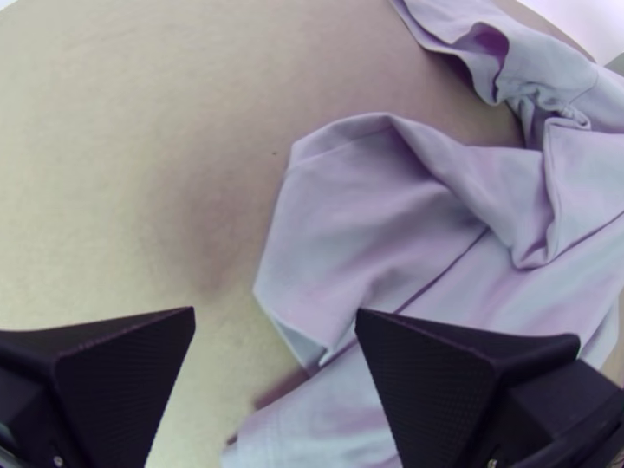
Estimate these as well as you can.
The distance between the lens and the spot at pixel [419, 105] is 6 inches.
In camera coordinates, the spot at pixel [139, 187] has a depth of 5 inches.
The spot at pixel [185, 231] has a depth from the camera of 5 inches.
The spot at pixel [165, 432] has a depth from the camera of 4 inches.
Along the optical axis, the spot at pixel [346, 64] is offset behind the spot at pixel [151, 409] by 3 inches.
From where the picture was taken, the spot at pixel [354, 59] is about 6 inches away.
